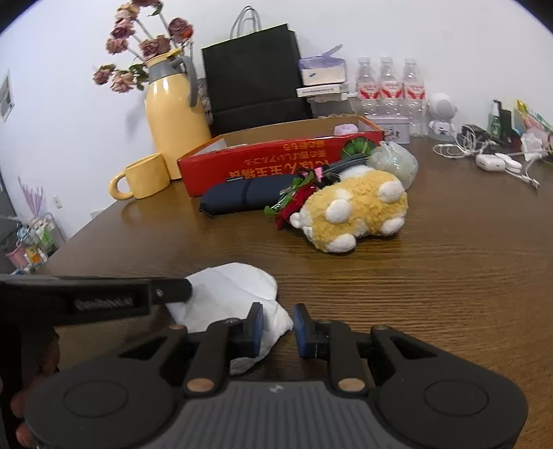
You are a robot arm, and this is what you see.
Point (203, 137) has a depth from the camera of 54.0 cm.
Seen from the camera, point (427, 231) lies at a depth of 22.6 cm.
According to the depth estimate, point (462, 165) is 36.3 cm from the camera.
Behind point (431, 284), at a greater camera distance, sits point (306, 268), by 4.5 cm.
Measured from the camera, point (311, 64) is 46.0 cm away.
